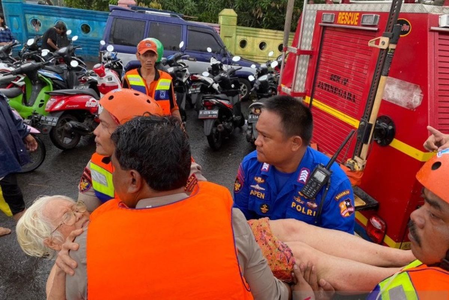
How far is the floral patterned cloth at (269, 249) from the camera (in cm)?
171.0
